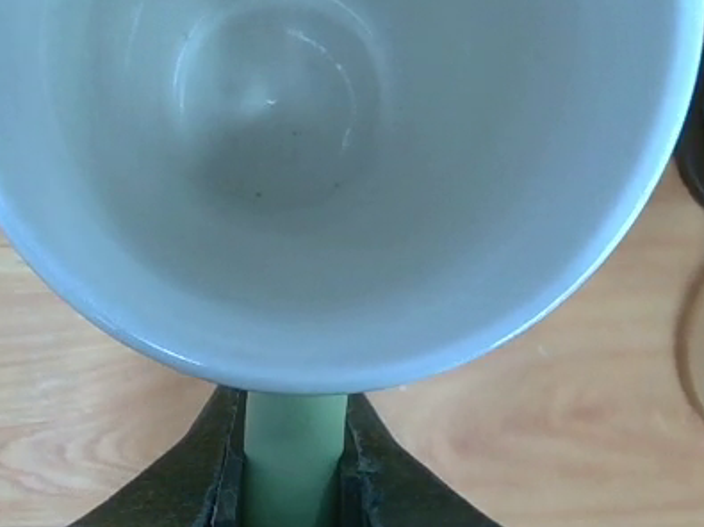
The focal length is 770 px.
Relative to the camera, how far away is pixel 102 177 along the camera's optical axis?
0.104 m

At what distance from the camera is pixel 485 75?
12.1cm

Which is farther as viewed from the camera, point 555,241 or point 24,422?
point 24,422

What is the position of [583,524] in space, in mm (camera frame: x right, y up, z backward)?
(96, -109, -323)

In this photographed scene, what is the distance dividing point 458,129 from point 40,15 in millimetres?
65

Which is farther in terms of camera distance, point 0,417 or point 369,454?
point 0,417

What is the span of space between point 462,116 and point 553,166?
29mm

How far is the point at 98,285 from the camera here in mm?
83

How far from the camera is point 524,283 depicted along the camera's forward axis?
0.089 m

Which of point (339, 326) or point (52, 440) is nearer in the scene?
point (339, 326)

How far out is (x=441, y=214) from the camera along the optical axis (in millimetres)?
117

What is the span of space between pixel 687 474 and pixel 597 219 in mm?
289

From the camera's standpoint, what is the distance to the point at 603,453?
0.324 meters

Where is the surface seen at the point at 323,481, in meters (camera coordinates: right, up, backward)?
(-0.004, -0.030, -0.105)

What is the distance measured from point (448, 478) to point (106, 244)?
0.797 ft

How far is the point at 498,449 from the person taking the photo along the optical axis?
311 mm

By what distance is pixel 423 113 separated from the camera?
13.7cm
